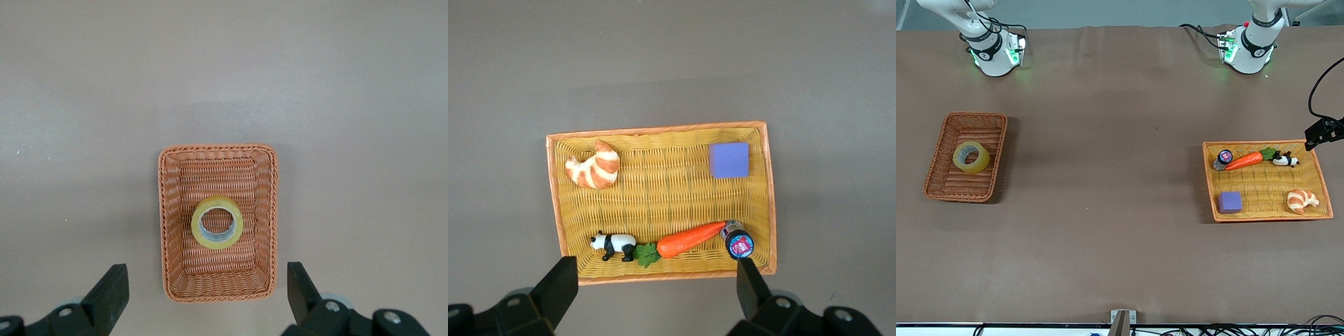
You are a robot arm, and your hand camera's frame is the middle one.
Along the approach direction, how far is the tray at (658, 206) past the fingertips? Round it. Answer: ~38 cm
